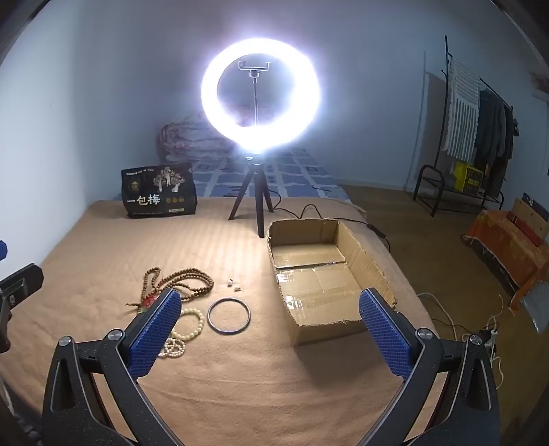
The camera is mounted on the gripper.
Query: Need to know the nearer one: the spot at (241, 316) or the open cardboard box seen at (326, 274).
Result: the spot at (241, 316)
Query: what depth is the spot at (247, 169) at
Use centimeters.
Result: 103.0 centimeters
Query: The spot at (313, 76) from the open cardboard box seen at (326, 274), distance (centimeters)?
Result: 41.6 centimeters
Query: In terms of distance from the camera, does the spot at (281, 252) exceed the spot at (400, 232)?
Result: no
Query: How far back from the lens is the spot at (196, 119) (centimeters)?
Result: 106.3 centimeters
